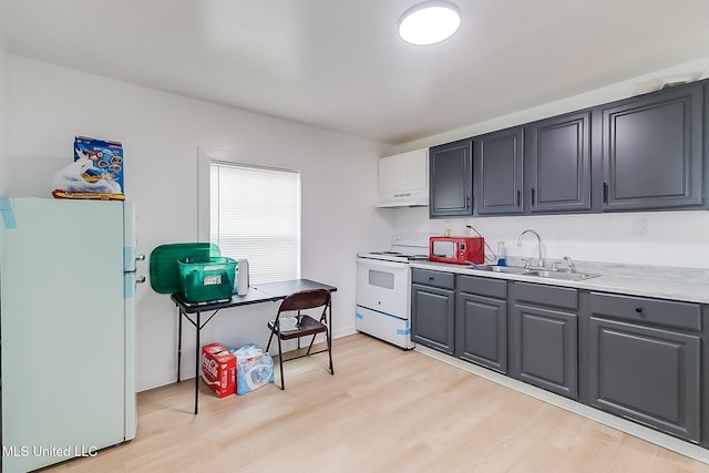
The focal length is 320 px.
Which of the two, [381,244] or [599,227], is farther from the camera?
[381,244]

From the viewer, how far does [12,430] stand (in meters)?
1.64

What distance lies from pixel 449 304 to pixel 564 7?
2308mm

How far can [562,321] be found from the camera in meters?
2.30

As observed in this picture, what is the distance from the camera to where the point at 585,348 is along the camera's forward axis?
2.21m

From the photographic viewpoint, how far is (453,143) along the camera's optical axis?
3.37m

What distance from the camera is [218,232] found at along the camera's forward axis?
299cm

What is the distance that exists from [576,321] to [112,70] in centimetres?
378

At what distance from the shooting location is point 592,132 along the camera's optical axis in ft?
7.92

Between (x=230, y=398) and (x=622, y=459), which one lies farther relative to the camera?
(x=230, y=398)

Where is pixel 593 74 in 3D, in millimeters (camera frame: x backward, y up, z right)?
(-2387, 1210, 1785)

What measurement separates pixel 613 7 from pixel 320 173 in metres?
2.68

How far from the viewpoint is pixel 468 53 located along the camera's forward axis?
209cm

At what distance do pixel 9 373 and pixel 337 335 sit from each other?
271 cm

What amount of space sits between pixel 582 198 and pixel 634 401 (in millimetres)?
1412

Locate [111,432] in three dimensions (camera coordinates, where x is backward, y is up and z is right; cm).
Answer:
(-188, -116, -143)

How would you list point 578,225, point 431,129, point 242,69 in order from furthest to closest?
point 431,129, point 578,225, point 242,69

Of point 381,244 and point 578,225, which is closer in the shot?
point 578,225

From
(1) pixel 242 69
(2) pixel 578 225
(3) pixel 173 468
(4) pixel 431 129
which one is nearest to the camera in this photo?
(3) pixel 173 468

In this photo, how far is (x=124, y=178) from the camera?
2498 mm

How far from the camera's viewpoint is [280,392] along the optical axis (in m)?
2.55

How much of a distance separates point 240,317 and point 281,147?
1.76 m

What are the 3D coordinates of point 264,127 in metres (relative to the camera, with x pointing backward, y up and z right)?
(-3.22, 1.10, -0.91)
